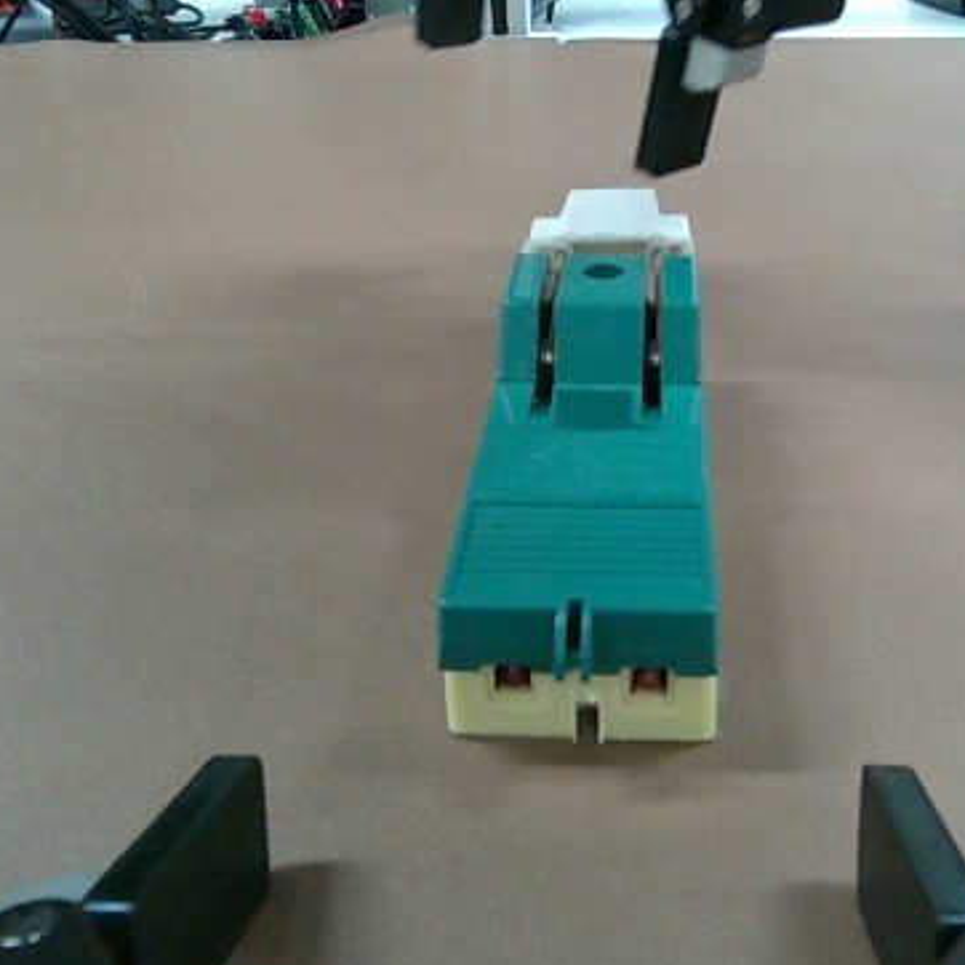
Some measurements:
### Find the true width of the load switch. No need to be exact.
4 centimetres

### What is the depth value of the load switch? No need to be exact.
18 centimetres

